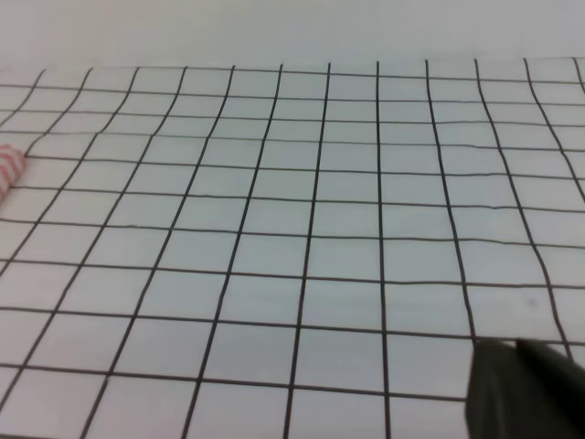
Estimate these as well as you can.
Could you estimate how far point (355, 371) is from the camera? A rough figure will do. Point (355, 371) sits about 30 cm away.
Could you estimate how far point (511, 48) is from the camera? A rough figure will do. Point (511, 48) sits about 56 cm away.
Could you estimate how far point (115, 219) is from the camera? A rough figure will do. Point (115, 219) sits about 40 cm away.
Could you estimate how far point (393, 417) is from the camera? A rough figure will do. Point (393, 417) sits about 28 cm away.
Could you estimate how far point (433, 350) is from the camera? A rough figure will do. Point (433, 350) sits about 31 cm away.
